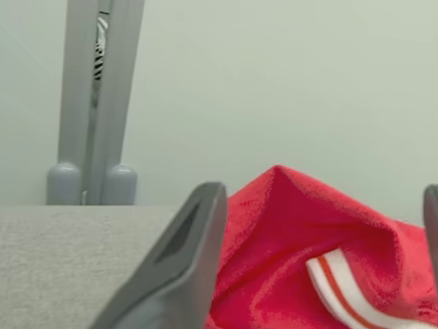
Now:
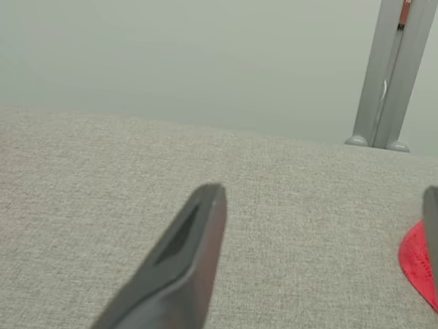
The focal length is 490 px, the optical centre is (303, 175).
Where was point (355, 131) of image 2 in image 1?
[60, 158]
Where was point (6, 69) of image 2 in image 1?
out of view
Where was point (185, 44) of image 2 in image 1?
out of view
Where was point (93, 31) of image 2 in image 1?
out of view
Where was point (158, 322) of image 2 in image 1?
on the gripper
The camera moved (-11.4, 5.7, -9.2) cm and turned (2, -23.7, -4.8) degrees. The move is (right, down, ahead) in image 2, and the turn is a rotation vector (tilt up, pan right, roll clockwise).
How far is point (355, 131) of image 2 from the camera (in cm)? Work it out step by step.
In image 1: (60, 158)
Lens distortion: small
Corrected for the turn = (60, 158) rotated by (-2, 23.7, 4.8) degrees = (281, 166)
Parallax in x = 281 − 355 = -74 px
Pixels from centre = 281 − 303 = -22 px
Depth = (focal length × move right − pixels from centre × move ahead) ÷ parallax = (490 × (-11.4) − (-22) × (-9.2)) ÷ (-74) = (-5586 − 202.4) ÷ (-74) = -5788.4 ÷ (-74) = 78.2 cm
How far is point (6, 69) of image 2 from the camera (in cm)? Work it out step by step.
In image 1: out of view, so can't triangulate
Depth by eye ≈ 70.8 cm
